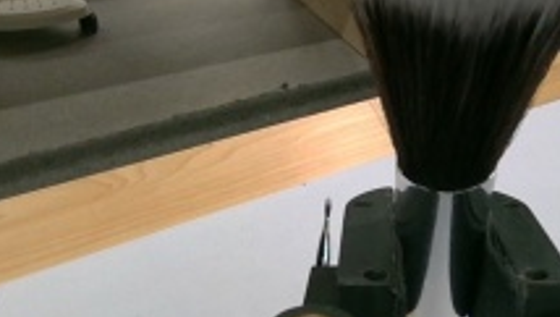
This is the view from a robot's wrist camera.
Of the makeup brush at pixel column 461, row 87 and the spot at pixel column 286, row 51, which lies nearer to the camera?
makeup brush at pixel column 461, row 87
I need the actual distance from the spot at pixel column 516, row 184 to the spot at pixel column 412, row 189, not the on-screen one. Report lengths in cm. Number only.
36.8
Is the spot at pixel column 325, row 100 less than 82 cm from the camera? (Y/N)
N
